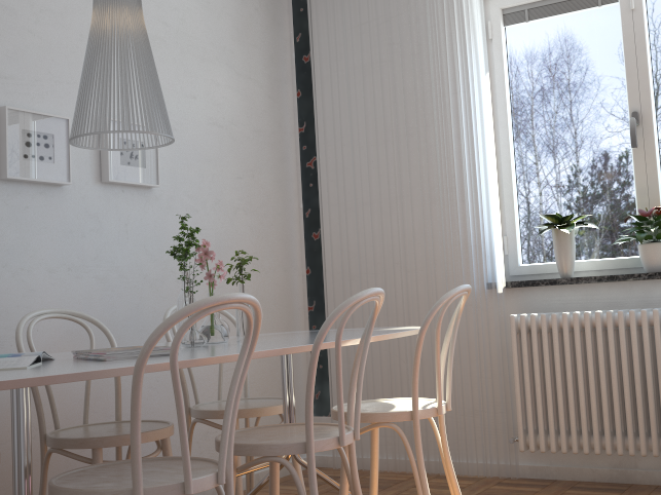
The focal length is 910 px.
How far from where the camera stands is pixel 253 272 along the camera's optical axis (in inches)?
185

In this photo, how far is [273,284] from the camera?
484cm

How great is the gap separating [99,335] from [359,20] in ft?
7.14

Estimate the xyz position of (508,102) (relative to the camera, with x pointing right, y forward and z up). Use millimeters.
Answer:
(922, 4687, 754)

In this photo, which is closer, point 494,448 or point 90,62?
point 90,62

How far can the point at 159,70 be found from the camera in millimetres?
4204

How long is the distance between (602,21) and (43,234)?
2833 millimetres

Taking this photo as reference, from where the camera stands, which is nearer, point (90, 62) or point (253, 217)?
point (90, 62)

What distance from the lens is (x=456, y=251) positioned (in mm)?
4496

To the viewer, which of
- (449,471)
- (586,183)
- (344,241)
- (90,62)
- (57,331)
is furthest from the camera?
(344,241)

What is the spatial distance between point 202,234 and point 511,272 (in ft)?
5.17

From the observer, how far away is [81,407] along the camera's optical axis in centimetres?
367

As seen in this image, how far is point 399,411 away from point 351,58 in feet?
7.90

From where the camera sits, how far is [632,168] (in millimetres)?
4375

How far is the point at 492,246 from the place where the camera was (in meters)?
4.42

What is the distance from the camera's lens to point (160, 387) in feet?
13.3

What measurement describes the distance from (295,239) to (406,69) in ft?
3.68

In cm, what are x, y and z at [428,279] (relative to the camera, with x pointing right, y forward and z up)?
(49, 457, -16)

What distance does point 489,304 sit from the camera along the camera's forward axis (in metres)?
4.39

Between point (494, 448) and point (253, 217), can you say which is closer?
point (494, 448)

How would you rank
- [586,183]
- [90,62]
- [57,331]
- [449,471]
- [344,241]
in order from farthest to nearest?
[344,241]
[586,183]
[57,331]
[449,471]
[90,62]

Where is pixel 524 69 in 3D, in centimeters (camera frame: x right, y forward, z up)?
(101, 467, 92)

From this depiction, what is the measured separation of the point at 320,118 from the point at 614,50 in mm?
1563
